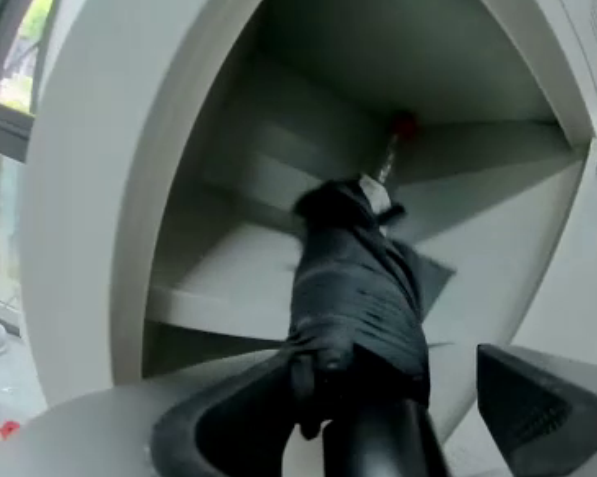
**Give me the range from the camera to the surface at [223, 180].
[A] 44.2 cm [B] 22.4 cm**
A

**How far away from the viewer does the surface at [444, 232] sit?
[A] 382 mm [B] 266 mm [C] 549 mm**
B

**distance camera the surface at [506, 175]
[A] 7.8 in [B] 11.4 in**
A

